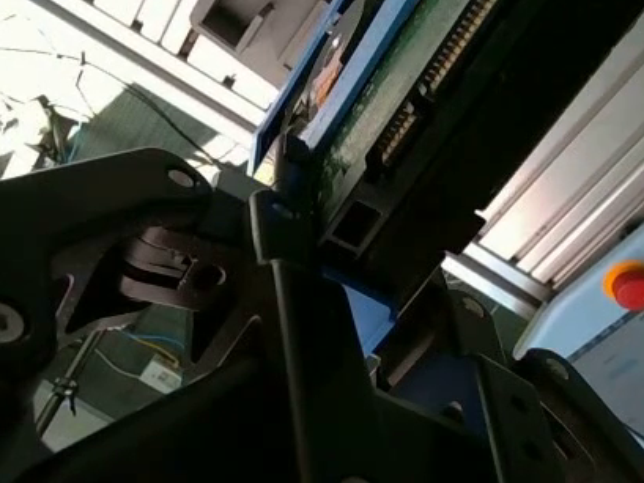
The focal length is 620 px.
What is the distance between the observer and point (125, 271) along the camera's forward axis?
104 mm

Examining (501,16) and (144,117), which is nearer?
(501,16)

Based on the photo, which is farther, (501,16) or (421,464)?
(501,16)

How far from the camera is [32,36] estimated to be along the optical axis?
1.32 m

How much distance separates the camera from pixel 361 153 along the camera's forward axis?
12.5cm

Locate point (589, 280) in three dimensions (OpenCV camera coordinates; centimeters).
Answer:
(21.1, 3.1, 50.3)

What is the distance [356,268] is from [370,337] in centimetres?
1.6

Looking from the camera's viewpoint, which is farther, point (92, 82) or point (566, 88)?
point (92, 82)

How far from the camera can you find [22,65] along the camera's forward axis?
1.36 meters

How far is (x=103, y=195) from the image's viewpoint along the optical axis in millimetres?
95

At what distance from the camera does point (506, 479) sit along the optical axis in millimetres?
86

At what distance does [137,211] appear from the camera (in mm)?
98

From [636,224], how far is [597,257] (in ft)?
0.13

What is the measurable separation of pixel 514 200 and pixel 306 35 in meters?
0.21

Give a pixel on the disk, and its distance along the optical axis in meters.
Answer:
(479, 35), 0.109 meters

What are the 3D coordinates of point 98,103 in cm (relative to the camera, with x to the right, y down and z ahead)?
(-50.9, -31.6, 138.9)

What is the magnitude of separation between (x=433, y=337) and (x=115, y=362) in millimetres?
1733

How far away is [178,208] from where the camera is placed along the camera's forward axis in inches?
4.15
